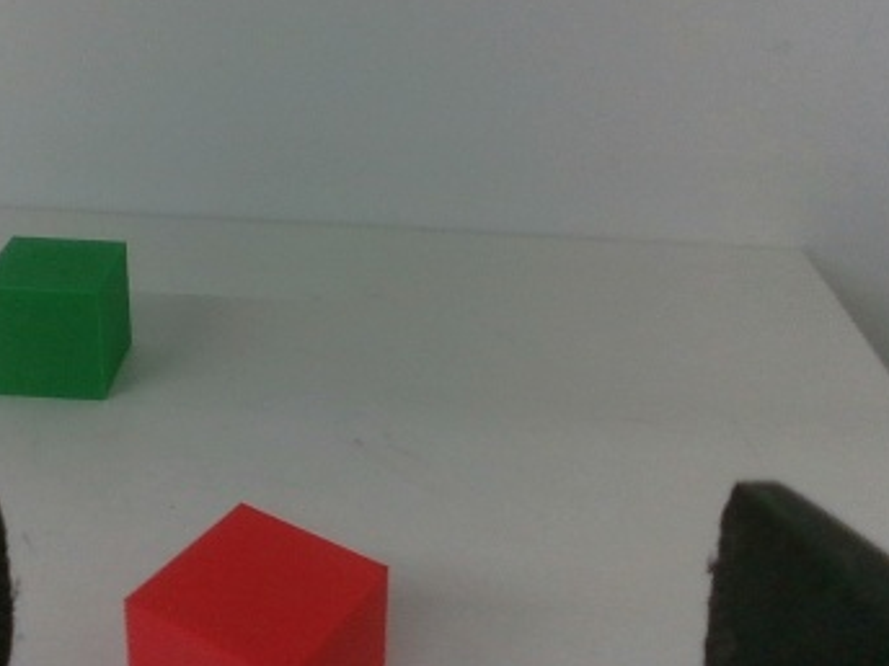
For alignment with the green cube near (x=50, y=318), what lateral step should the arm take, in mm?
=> left: 107 millimetres
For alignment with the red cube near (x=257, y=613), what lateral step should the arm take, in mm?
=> left: 17 millimetres
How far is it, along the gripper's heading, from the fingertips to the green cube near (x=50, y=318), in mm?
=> 324 millimetres
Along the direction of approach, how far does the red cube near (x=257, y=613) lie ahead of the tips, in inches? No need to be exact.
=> 5 inches
